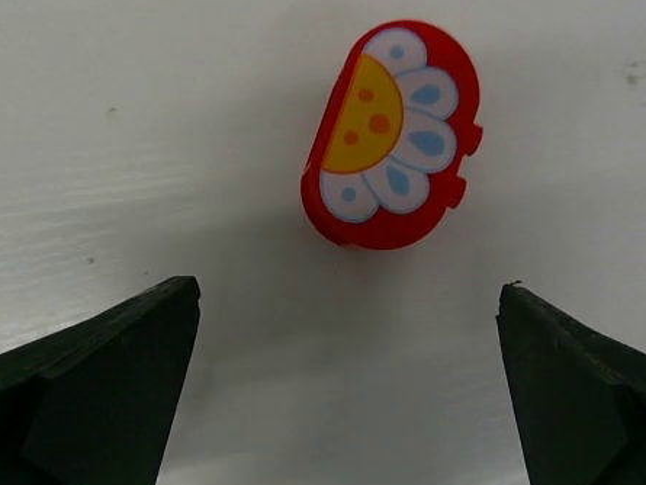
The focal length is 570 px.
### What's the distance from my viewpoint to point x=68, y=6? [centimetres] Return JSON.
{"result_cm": 17.2}

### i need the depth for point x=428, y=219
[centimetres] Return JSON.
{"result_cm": 14.9}

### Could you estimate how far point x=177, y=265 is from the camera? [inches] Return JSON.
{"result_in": 6.9}

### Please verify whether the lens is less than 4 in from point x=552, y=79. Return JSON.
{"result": false}

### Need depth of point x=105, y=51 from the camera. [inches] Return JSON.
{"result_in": 6.8}

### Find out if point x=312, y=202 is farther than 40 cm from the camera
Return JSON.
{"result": false}

